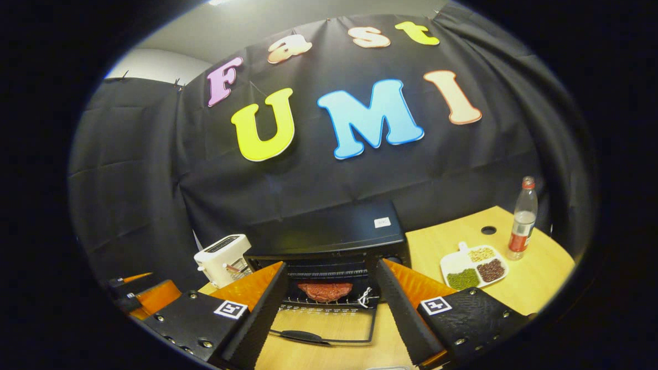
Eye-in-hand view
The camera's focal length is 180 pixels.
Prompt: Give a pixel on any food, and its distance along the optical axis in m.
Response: x=325, y=291, 0.307 meters

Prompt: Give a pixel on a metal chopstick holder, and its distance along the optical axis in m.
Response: not found

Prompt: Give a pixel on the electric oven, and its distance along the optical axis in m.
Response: x=327, y=247, 0.271 meters

